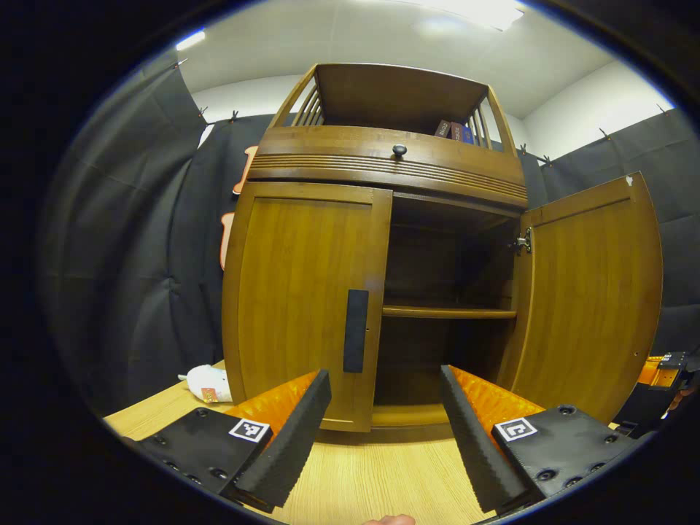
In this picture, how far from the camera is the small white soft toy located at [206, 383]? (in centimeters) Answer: roughly 42.7 centimeters
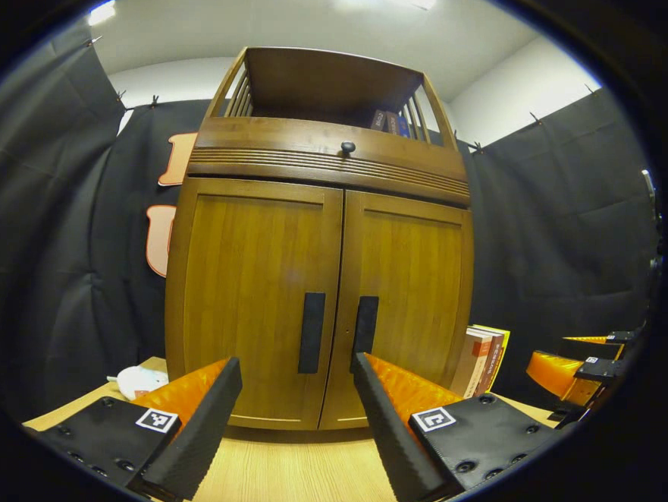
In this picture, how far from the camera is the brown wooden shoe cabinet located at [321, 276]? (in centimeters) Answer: roughly 37.3 centimeters
